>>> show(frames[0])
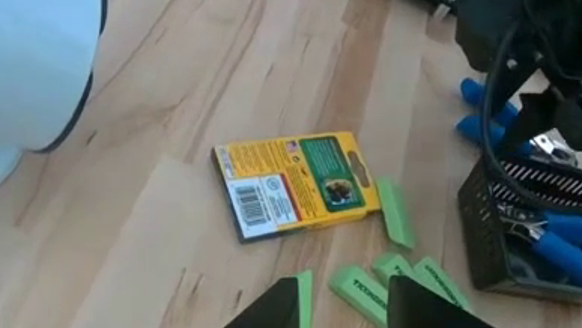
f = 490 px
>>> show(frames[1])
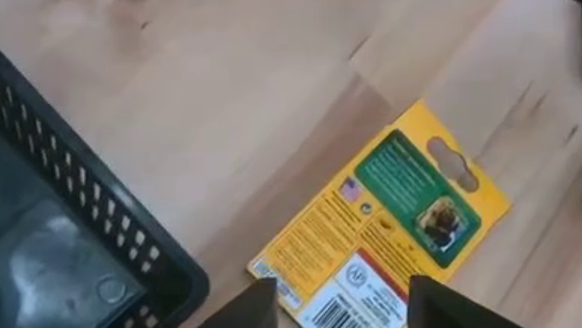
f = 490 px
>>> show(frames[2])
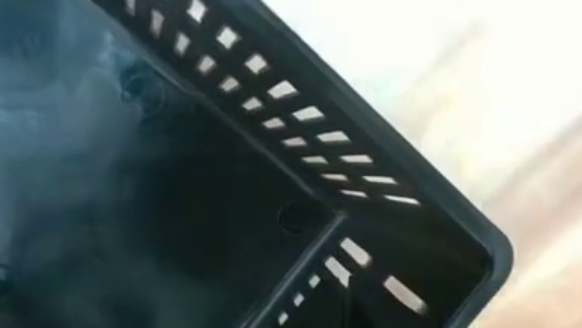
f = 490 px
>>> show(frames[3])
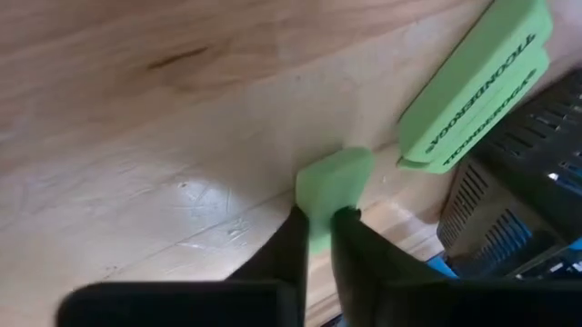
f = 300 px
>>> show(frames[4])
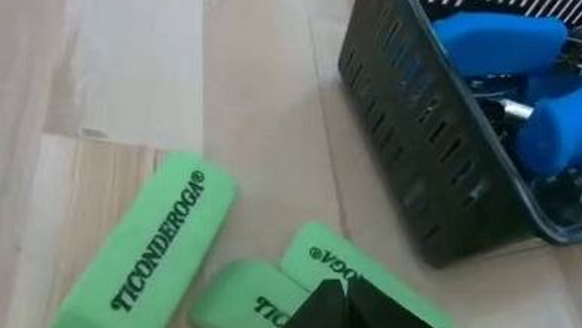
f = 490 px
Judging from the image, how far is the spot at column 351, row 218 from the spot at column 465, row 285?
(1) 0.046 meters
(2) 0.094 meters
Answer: 1
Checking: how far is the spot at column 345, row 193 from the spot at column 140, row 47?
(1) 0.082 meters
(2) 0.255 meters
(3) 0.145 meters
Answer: 1
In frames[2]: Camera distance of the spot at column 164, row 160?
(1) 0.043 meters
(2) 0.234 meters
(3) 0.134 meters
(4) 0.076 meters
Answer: 3
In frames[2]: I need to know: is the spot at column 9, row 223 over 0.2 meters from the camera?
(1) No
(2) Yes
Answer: 1
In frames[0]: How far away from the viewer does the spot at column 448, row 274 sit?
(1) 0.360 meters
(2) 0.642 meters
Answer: 1
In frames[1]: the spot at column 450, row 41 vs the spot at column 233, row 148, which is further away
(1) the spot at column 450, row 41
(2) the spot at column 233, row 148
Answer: 1
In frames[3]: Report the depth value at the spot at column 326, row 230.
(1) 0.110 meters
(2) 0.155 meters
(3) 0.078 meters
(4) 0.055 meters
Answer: 1
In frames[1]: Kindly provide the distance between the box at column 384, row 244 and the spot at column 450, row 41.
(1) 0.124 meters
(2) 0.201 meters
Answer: 1
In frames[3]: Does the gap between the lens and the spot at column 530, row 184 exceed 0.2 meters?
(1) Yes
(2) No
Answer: 2
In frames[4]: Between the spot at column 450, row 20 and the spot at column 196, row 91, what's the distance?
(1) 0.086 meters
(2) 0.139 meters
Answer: 1
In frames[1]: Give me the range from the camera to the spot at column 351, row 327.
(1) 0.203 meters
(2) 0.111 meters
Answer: 1
